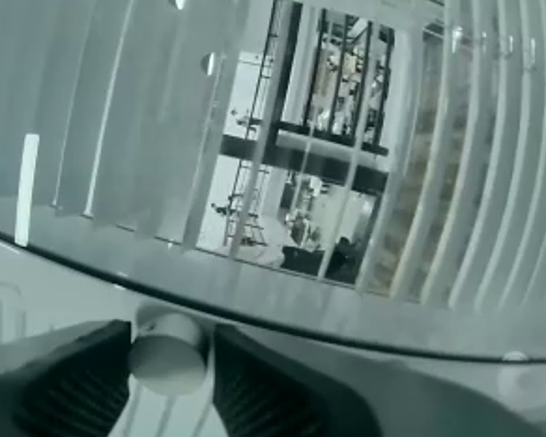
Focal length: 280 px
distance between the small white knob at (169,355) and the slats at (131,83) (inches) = 5.0
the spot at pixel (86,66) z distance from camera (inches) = 4.2
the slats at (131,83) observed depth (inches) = 4.5
